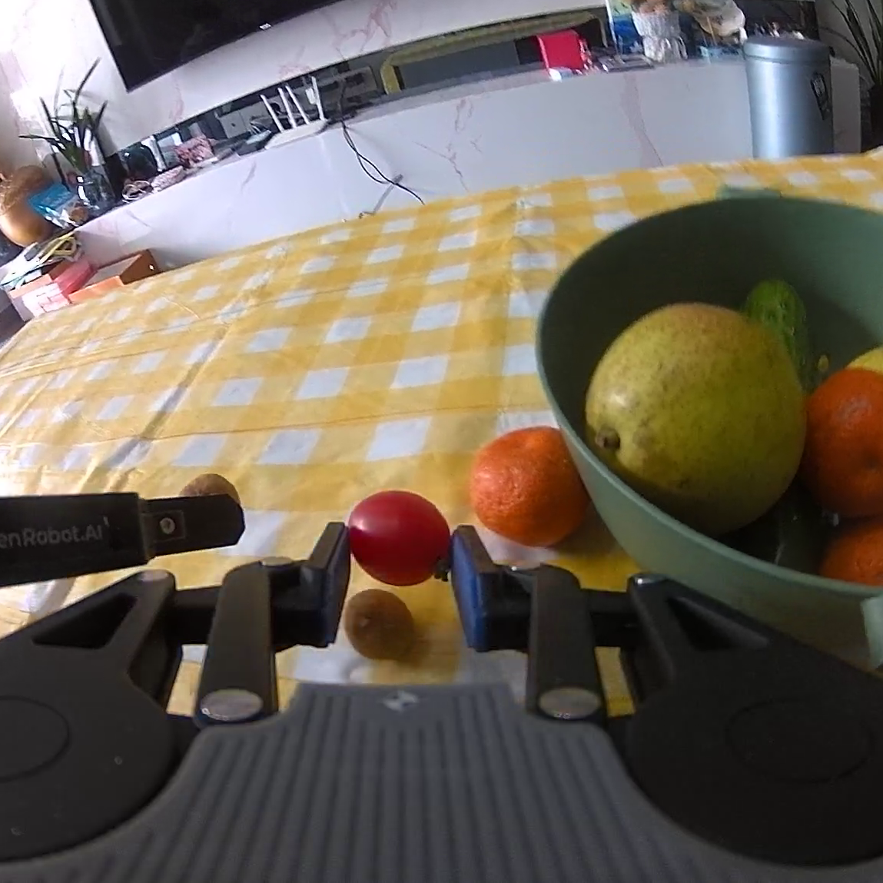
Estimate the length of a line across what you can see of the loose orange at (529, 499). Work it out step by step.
Physical span ≈ 4.4 cm
Opposite edges: (501, 435), (550, 547)
Apparent span = √((550 - 501)² + (547 - 435)²) = 122 px
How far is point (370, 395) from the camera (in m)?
0.316
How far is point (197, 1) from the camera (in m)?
1.451
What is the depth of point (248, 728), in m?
0.051
